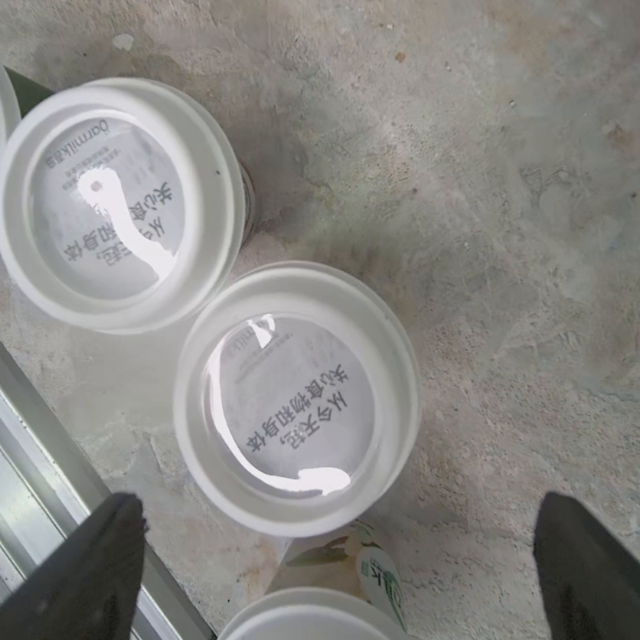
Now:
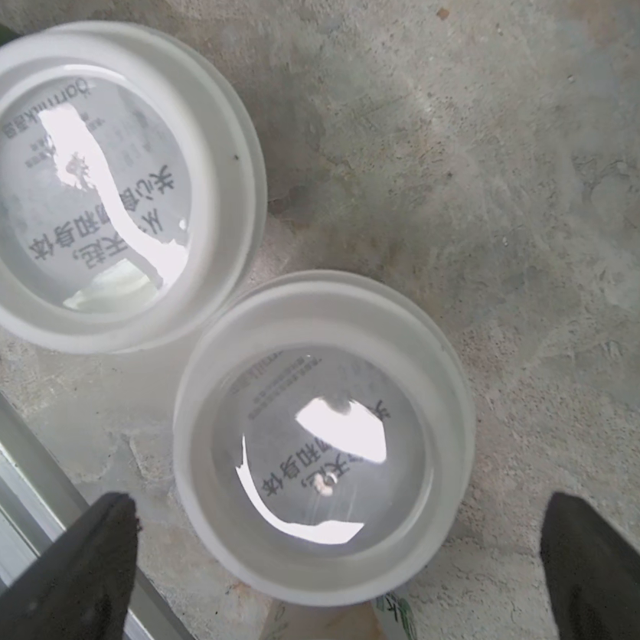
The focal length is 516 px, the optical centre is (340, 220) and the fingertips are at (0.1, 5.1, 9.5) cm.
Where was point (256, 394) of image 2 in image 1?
[240, 363]
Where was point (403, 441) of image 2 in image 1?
[358, 399]
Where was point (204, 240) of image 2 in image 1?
[193, 236]
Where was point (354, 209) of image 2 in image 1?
[335, 224]
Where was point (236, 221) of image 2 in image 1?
[219, 221]
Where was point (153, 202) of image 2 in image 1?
[157, 211]
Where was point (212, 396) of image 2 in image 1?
[204, 364]
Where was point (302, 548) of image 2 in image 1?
[280, 493]
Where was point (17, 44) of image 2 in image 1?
[56, 97]
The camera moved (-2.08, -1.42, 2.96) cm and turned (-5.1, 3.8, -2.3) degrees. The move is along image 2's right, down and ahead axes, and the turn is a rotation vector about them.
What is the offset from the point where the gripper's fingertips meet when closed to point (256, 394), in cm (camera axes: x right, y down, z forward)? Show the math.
Same point in image 1: (240, 363)
Lens distortion: small
Without the rotation = (240, 363) rotated by (5.1, -3.8, 2.3) degrees = (202, 312)
Shift in y = 312 - 394 = -82 px
Pixels from centre = 312 - 220 = 92 px
Depth = (focal length × move down - pixels from centre × move ahead) / shift = (516 × (-1.42) - 92 × 2.96) / (-82) = (-732.72 - 272.32) / (-82) = -1005.04 / (-82) = 12.3 cm
Right of the camera ≈ -2.0 cm
Down from the camera ≈ 3.8 cm
Offset = (right, down, depth) - fingertips = (-2.0, 3.8, 12.3) - (0.1, 5.1, 9.5) = (-2.1, -1.3, 2.8) cm
Is that point where the fingertips would close? no
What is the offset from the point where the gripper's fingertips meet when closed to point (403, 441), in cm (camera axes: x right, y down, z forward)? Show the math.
Same point in image 1: (358, 399)
Lens distortion: small
Without the rotation = (358, 399) rotated by (5.1, -3.8, 2.3) degrees = (318, 349)
Shift in y = 349 - 441 = -92 px
Pixels from centre = 349 - 220 = 129 px
Depth = (focal length × move down - pixels from centre × move ahead) / shift = (516 × (-1.42) - 129 × 2.96) / (-92) = (-732.72 - 381.84) / (-92) = -1114.56 / (-92) = 12.1 cm
Right of the camera ≈ 1.5 cm
Down from the camera ≈ 4.9 cm
Offset = (right, down, depth) - fingertips = (1.5, 4.9, 12.1) - (0.1, 5.1, 9.5) = (1.4, -0.2, 2.6) cm
Is that point where the fingertips would close? no
